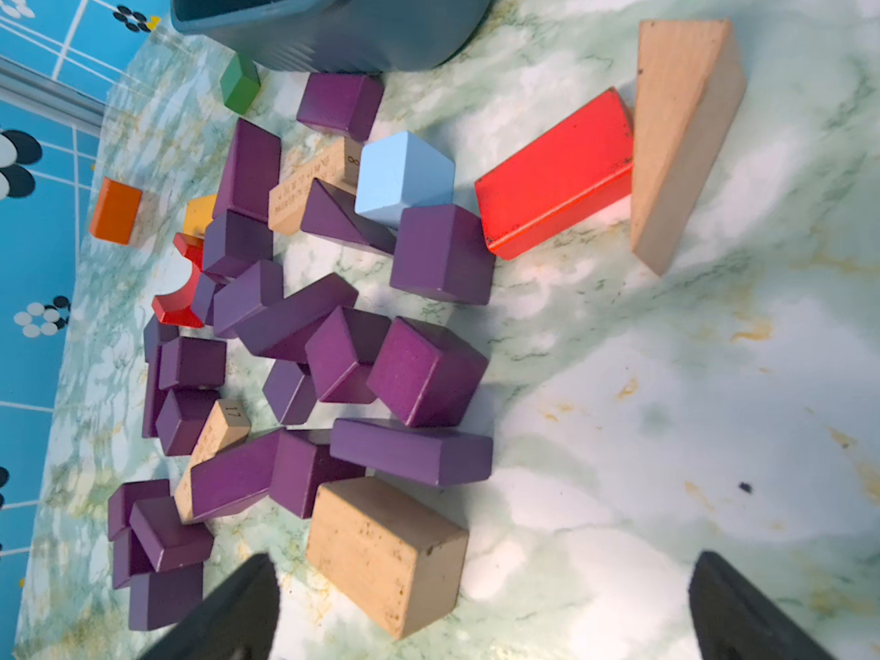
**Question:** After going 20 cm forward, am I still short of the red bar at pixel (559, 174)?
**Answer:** no

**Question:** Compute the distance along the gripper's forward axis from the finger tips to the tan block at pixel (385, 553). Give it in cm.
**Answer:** approximately 4.2 cm

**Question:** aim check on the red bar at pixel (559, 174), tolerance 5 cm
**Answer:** no

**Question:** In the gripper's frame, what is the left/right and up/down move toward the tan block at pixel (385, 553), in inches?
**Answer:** 1.2 in left / 1.9 in down

